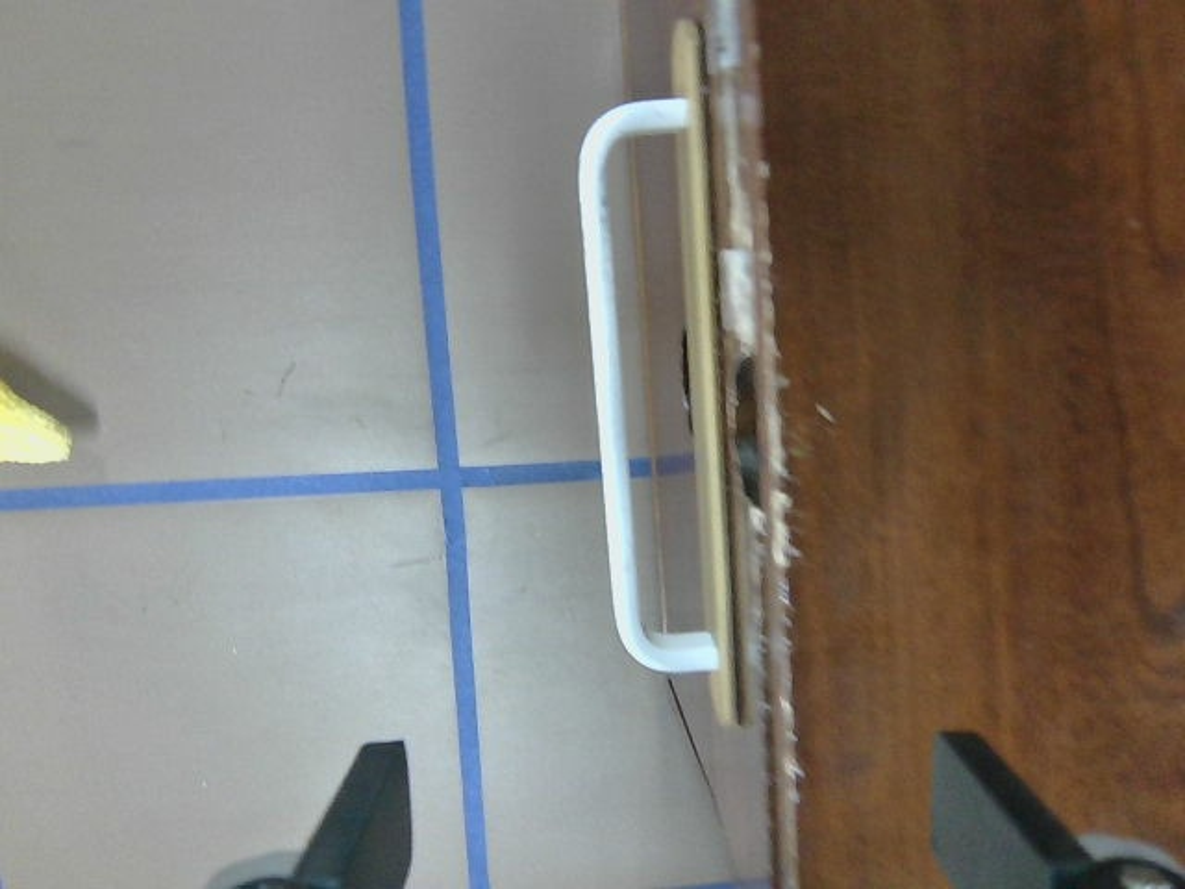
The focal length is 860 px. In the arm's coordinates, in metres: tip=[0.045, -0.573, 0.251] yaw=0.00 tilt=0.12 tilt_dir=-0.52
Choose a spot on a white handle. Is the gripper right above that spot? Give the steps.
White handle: pixel (669, 652)
Where the gripper would land: (606, 580)
Error right in the image ≈ 0.018 m
Error up in the image ≈ -0.023 m
Image right, in the arm's axes = (cos(yaw), sin(yaw)) = (cos(0.00), sin(0.00)) = (1.000, 0.000)
Image up, in the arm's axes = (-sin(yaw), cos(yaw)) = (0.000, 1.000)
Move = error right · image right + error up · image up = 0.018 · (1.000, 0.000) + (-0.023) · (0.000, 1.000) = (0.018, -0.023) m
New position = tip + move = (0.045, -0.573) + (0.018, -0.023) = (0.063, -0.596) m
Distance to move = √(0.018² + (-0.023)²) = 0.029 m
Lined up (within 0.02 m)? 0.029 ≥ 0.02, so no
